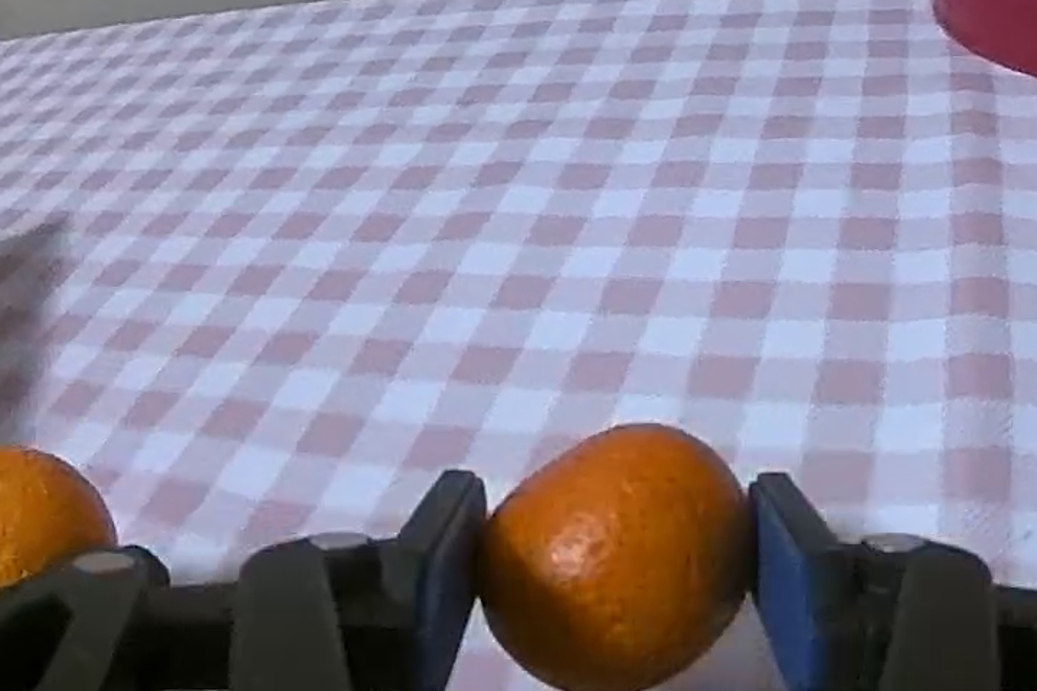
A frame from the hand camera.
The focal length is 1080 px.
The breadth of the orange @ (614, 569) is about 1.4 inches.
